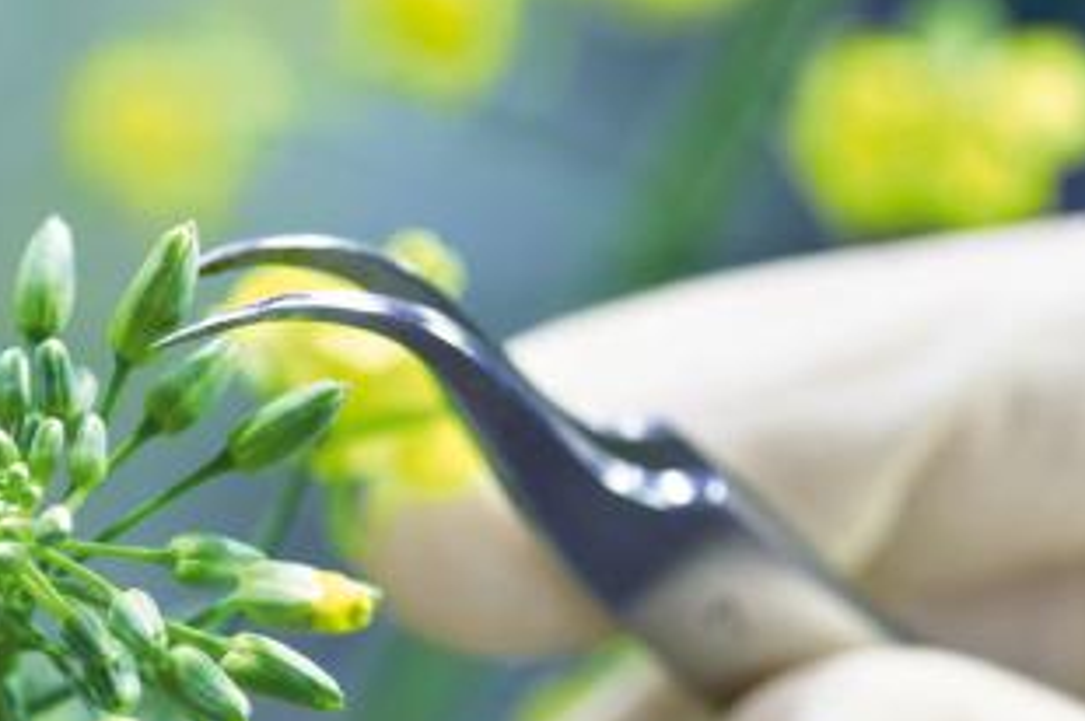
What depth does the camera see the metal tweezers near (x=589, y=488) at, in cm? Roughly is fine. 16 cm.
